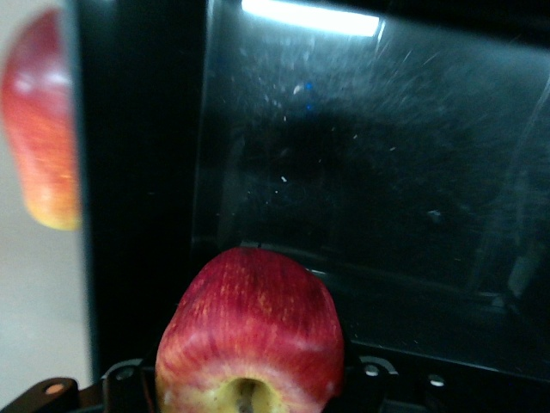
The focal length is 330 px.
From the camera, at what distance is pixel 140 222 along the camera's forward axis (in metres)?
0.155

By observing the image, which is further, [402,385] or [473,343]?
[473,343]

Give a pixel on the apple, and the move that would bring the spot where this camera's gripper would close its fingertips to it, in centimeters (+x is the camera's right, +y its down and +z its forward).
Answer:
(251, 335), offset (0.2, -2.1, -5.6)

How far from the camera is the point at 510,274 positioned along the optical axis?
0.690 feet

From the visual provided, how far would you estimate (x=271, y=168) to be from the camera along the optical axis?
0.657 ft

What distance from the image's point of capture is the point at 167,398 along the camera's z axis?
0.362ft

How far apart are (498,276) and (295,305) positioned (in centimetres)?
16.3

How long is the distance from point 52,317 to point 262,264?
23.1cm

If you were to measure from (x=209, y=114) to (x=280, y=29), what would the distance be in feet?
0.193

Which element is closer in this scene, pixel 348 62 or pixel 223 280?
pixel 223 280

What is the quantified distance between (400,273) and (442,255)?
0.028m

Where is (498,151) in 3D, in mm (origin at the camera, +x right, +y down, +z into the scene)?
(122, -32, 183)

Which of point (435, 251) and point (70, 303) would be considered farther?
point (70, 303)

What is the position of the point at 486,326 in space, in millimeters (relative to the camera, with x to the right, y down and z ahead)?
(144, 80, 227)

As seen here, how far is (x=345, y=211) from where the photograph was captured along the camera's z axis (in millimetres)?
206

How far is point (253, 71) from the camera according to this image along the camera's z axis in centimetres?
18.0

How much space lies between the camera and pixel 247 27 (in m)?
0.171

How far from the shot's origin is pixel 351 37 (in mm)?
170
